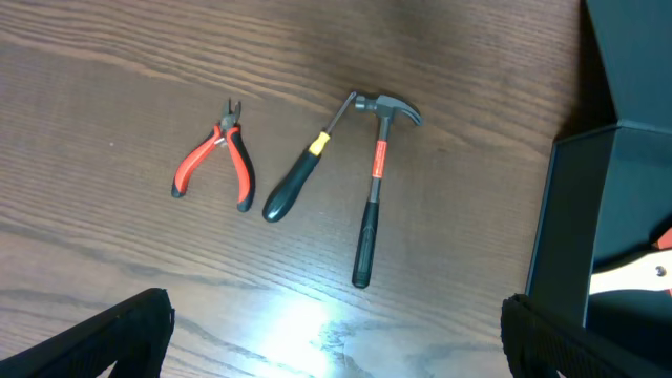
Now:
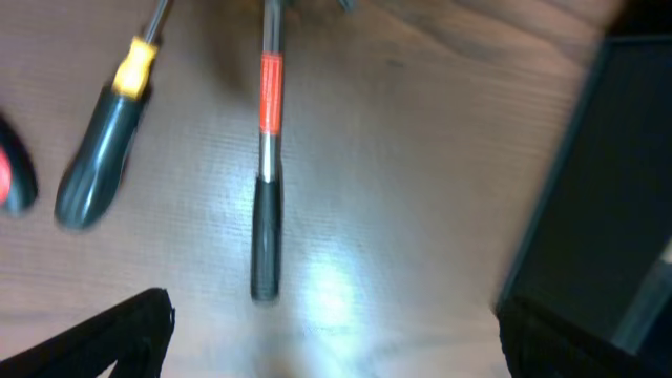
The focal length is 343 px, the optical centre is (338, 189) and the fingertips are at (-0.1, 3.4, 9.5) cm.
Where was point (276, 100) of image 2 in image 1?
[382, 161]
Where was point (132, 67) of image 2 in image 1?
[319, 143]
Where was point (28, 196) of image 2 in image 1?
[250, 201]
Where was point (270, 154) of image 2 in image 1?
[375, 187]
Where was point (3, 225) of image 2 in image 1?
[236, 214]
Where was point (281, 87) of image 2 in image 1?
[385, 156]
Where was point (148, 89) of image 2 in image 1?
[320, 154]
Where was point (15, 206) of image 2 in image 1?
[244, 205]
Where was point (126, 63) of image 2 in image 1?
[316, 141]
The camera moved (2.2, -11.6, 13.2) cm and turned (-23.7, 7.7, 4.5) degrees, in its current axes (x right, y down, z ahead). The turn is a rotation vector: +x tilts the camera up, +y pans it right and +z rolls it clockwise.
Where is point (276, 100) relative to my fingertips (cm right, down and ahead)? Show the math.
Match in image 1: (382, 161)
Lens distortion: small
Corrected for the turn = (382, 161) rotated by (23.7, -7.7, -4.5) degrees = (329, 3)
Shift in y = 3 - 100 = -97 px
Pixels from centre = 3 - 189 = -186 px
Depth = (focal length * move down - pixels from centre * move ahead) / shift = (343 * (-11.6) - (-186) * 13.2) / (-97) = (-3978.8 - (-2455.2)) / (-97) = -1523.6 / (-97) = 15.7 cm
Right of the camera = (x - centre x) * depth / focal length = (276 - 338) * 15.7 / 343 = -2.8 cm
Down from the camera = (y - centre y) * depth / focal length = (100 - 189) * 15.7 / 343 = -4.1 cm
Offset = (right, down, depth) - fingertips = (-2.8, -4.1, 15.7) - (-0.1, 3.4, 9.5) = (-2.7, -7.5, 6.2) cm
If I closed now, would that point be between the fingertips? no
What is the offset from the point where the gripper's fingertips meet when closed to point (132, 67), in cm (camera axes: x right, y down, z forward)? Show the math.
Match in image 1: (319, 143)
Lens distortion: small
Corrected for the turn = (319, 143) rotated by (23.7, -7.7, -4.5) degrees = (254, -18)
Shift in x = 254 - 132 = 122 px
Pixels from centre = 254 - 338 = -84 px
Depth = (focal length * move right - pixels from centre * move ahead) / shift = (343 * 2.2 - (-84) * 13.2) / 122 = (754.6 - (-1108.8)) / 122 = 1863.4 / 122 = 15.3 cm
Right of the camera = (x - centre x) * depth / focal length = (132 - 338) * 15.3 / 343 = -9.2 cm
Down from the camera = (y - centre y) * depth / focal length = (67 - 189) * 15.3 / 343 = -5.4 cm
Offset = (right, down, depth) - fingertips = (-9.2, -5.4, 15.3) - (-0.1, 3.4, 9.5) = (-9.1, -8.8, 5.8) cm
If I closed now, would that point be between the fingertips? no
